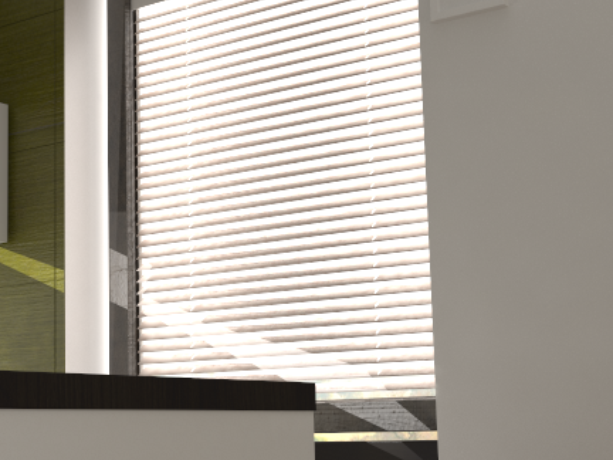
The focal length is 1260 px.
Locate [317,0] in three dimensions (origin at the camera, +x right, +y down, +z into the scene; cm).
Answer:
(10, -237, 1311)

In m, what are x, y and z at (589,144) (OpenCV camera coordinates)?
(0.59, -0.18, 2.70)

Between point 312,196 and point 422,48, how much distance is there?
2.07 ft

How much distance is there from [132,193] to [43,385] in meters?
2.01

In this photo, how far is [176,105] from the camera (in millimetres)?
12481

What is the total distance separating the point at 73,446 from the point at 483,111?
4.53 ft

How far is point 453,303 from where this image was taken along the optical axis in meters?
2.83

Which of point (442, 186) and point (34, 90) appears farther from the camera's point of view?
point (34, 90)

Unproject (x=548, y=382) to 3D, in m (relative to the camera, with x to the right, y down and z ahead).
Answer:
(0.51, 0.32, 2.69)

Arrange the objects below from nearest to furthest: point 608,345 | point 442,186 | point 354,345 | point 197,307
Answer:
point 608,345 → point 442,186 → point 354,345 → point 197,307

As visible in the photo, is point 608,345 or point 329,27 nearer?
point 608,345

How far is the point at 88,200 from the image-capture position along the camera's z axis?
12.4 feet

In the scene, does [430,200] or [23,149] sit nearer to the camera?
[430,200]

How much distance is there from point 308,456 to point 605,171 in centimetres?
88

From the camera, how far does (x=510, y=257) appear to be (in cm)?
277

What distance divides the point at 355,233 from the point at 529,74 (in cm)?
1004

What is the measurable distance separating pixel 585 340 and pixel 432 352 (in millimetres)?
606

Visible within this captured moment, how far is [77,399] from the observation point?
185 centimetres

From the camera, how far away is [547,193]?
2.74m

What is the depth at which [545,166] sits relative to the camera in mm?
2751

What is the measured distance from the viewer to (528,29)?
2.81 m

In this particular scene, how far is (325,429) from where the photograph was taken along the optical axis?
329cm

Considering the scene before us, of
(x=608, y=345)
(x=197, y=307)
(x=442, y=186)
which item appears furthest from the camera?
(x=197, y=307)
